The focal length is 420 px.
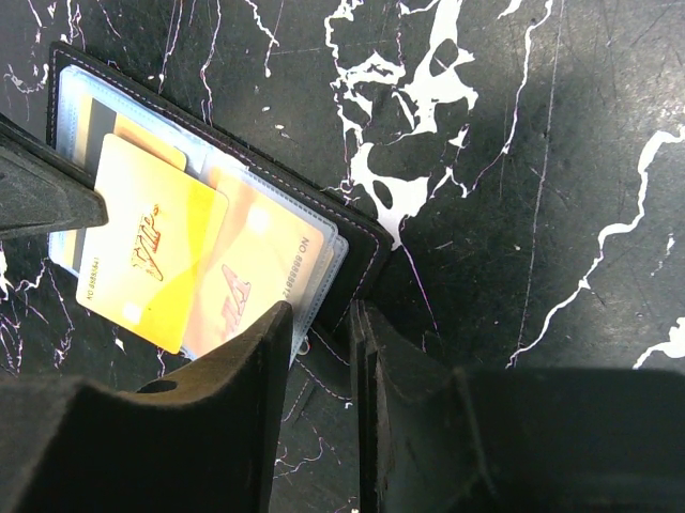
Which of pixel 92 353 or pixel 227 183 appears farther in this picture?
pixel 92 353

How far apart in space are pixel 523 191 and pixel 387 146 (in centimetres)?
4.2

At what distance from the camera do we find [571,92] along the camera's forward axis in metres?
0.107

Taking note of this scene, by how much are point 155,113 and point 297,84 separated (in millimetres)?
60

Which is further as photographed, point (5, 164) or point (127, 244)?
point (127, 244)

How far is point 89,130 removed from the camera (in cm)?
16.8

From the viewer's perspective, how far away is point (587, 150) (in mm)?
109

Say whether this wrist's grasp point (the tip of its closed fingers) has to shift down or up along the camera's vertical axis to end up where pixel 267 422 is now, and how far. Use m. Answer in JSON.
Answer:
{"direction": "down", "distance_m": 0.021}

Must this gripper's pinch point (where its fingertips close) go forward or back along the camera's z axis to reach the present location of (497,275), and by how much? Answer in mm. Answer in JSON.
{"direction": "back", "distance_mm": 21}

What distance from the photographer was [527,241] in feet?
0.401

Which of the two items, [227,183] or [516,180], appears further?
[227,183]

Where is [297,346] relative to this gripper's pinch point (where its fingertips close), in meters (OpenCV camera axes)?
(-0.010, 0.017, 0.017)

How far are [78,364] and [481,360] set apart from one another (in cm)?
23.1

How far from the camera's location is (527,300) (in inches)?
5.02

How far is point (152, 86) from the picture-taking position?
0.160 m

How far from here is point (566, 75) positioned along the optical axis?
10.6cm

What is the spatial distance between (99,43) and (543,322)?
0.193 meters

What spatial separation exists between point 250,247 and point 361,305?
47mm

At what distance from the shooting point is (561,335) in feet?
0.414

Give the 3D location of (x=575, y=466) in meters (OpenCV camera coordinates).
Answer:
(0.016, 0.015, 0.029)

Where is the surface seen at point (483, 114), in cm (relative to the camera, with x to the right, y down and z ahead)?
(3.9, -4.1, 11.7)

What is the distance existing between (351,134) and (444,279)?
55 millimetres

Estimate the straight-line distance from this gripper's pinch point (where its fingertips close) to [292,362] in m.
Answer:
0.038

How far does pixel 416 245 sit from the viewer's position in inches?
5.37

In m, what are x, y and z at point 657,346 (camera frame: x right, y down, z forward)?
(0.088, 0.024, 0.116)

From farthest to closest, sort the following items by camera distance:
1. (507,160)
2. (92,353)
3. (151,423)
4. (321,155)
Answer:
(92,353), (321,155), (507,160), (151,423)

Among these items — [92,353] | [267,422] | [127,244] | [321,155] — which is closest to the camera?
[267,422]
